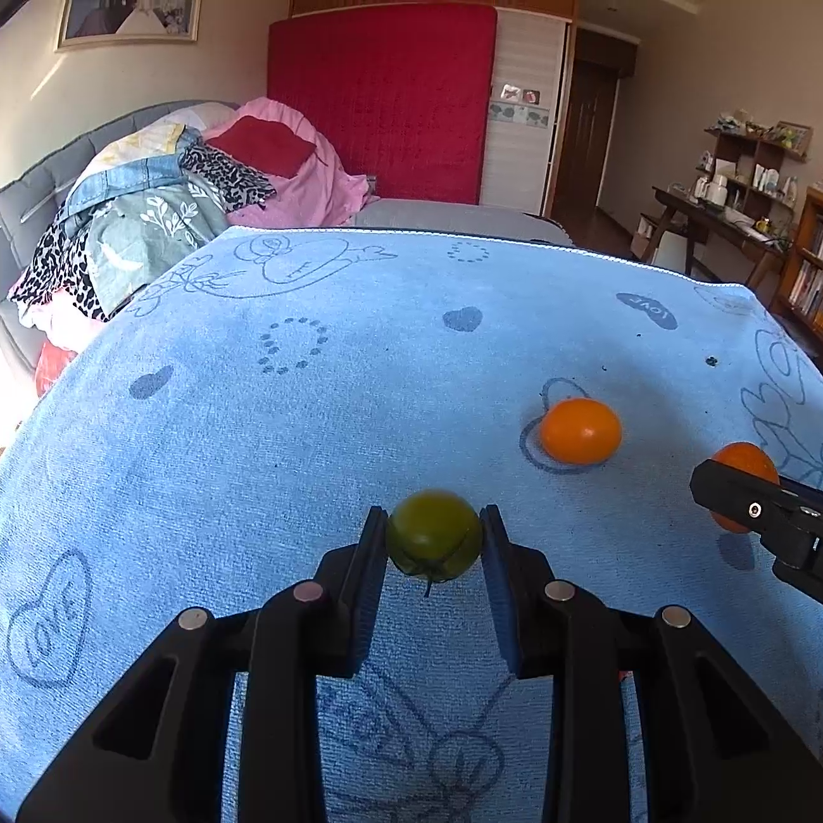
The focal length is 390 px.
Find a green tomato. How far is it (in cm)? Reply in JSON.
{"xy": [435, 532], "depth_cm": 10.9}
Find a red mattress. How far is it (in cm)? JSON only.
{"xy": [393, 84], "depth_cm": 207.5}
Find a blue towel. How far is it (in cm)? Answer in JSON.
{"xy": [291, 381], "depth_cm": 22.8}
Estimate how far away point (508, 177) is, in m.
2.748
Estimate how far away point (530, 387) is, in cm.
24.6
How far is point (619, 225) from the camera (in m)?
3.804
